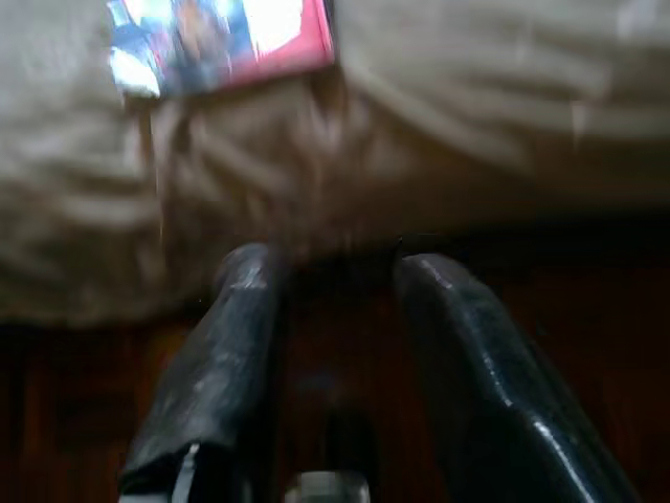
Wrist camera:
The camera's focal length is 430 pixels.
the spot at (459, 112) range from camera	30.3 cm
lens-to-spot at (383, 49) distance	30.1 cm
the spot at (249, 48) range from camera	30.1 cm
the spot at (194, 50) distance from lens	30.1 cm
